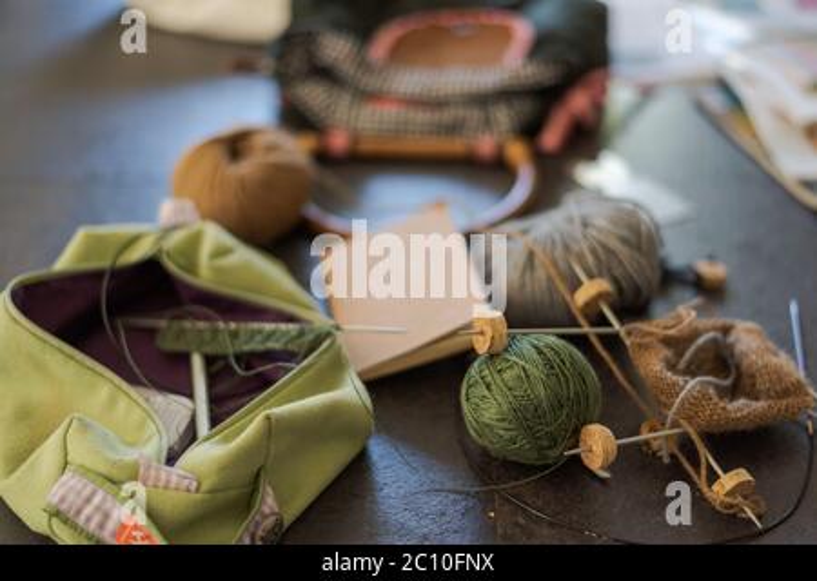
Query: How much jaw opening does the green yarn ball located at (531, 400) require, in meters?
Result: 0.07 m
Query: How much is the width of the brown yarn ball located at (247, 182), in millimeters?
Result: 90 mm
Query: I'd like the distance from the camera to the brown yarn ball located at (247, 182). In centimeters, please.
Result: 94 cm
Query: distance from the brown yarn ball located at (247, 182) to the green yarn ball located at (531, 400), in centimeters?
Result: 28 cm
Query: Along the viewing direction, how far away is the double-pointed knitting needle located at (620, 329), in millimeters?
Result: 819 mm
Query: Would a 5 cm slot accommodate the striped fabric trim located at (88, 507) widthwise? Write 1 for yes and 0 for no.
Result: 1
